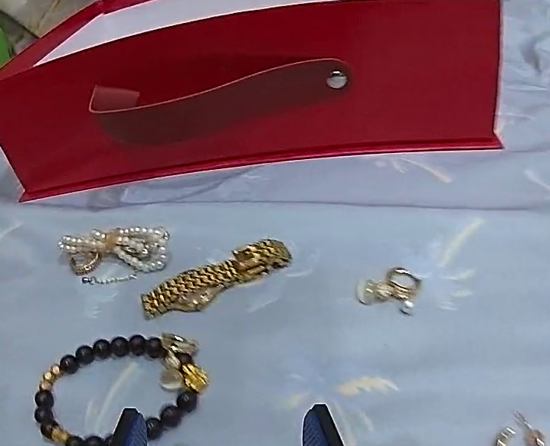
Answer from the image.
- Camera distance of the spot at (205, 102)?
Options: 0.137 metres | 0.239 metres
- 0.239 metres
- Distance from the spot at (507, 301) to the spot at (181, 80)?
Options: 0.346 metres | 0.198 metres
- 0.198 metres
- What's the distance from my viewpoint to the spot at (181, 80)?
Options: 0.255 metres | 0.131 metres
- 0.255 metres
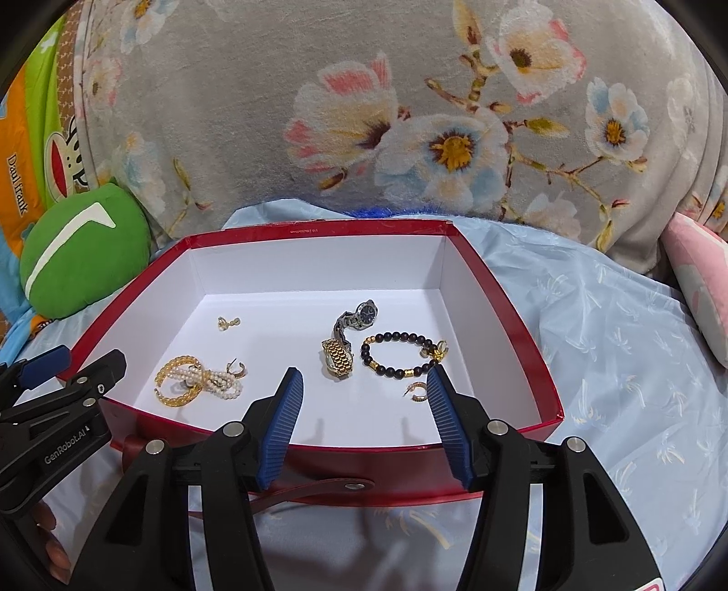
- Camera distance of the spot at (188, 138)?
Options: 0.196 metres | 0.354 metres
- 0.354 metres
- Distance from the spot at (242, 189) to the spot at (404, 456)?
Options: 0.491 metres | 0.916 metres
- 0.491 metres
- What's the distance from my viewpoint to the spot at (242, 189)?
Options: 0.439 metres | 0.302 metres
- 0.439 metres
